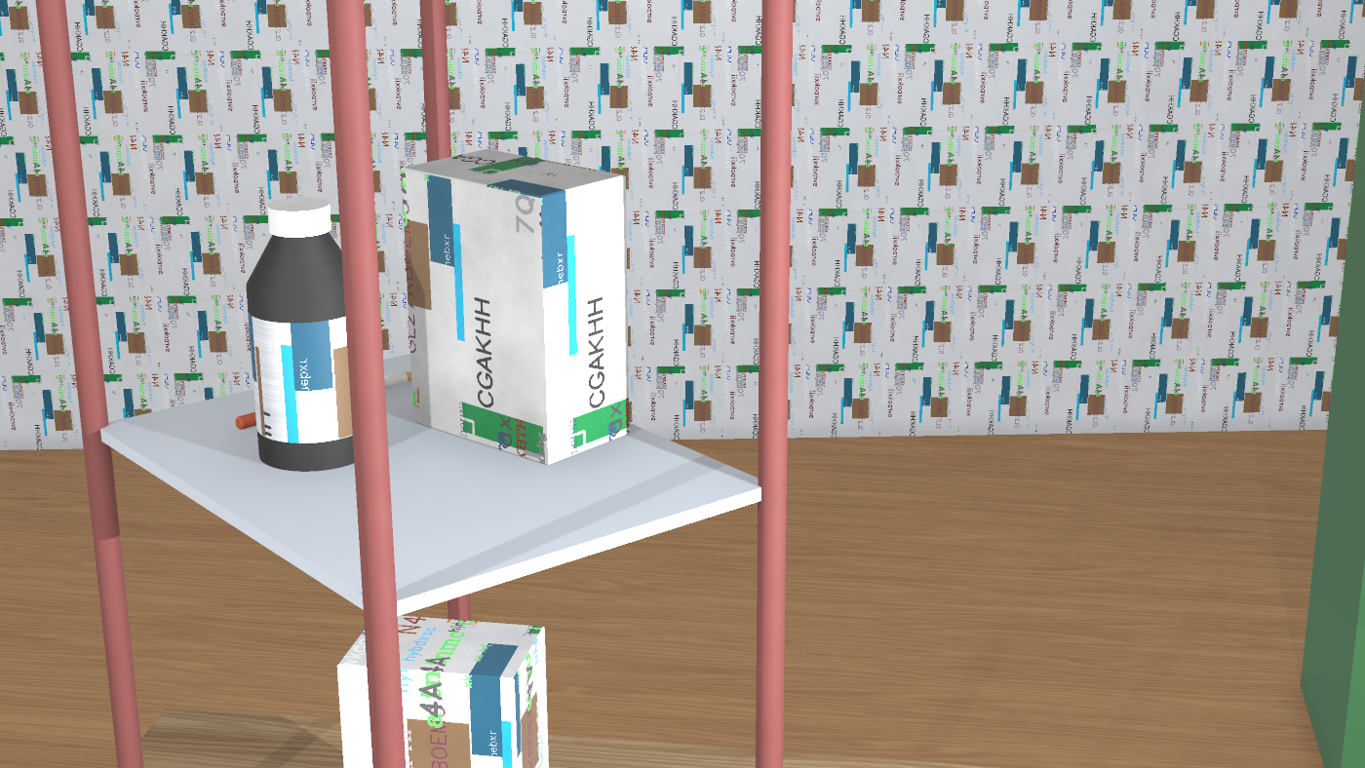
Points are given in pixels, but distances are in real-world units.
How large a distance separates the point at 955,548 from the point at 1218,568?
438mm

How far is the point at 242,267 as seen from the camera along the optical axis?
3803 mm

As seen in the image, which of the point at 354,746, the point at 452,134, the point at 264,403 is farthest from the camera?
the point at 452,134

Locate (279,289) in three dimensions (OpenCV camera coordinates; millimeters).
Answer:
(-195, -45, 964)

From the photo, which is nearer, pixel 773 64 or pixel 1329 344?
pixel 773 64

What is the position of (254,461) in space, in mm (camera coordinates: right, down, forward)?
(-215, 39, 1005)

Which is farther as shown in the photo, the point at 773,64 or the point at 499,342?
the point at 499,342

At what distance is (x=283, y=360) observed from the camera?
97.4 centimetres

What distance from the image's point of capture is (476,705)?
40.65 inches

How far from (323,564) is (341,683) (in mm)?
178

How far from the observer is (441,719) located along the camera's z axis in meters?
1.039

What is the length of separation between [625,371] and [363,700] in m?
0.221

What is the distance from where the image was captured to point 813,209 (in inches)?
149.74

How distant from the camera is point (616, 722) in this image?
284.3 centimetres

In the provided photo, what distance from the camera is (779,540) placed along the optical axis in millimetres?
976

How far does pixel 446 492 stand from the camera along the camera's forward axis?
96.4 cm

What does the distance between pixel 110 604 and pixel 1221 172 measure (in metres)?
3.079

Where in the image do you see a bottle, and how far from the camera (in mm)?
[300, 341], 970 mm
